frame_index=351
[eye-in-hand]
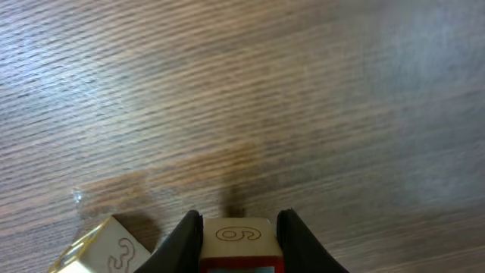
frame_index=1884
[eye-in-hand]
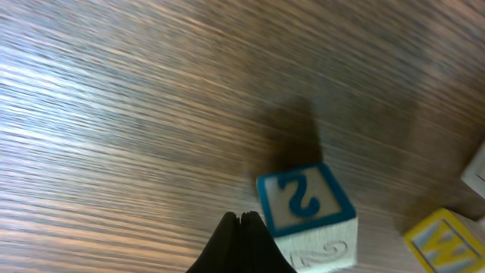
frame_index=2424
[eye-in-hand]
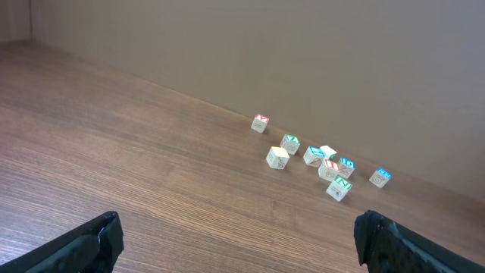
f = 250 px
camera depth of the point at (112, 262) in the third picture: 8.8 centimeters
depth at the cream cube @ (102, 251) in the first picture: 10.5 centimeters
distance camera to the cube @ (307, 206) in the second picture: 8.4 centimeters
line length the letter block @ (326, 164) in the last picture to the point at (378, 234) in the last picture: 43.1 centimeters
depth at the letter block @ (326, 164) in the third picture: 49.5 centimeters
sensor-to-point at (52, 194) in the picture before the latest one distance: 9.4 centimeters
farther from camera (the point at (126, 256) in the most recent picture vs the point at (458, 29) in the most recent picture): the point at (458, 29) in the most recent picture
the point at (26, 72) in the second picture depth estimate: 6.9 centimeters
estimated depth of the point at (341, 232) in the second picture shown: 8.1 centimeters
